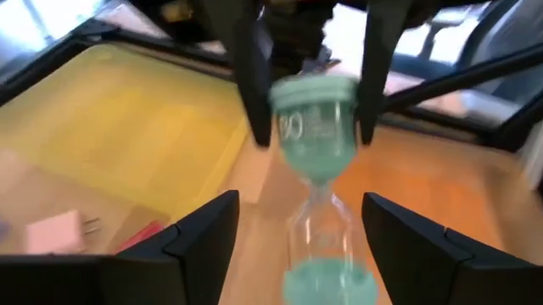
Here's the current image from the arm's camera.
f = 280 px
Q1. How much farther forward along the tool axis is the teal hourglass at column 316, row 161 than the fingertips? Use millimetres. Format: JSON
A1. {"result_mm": 15}

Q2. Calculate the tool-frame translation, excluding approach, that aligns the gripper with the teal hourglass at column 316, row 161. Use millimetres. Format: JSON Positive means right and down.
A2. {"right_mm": 8, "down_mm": -12}

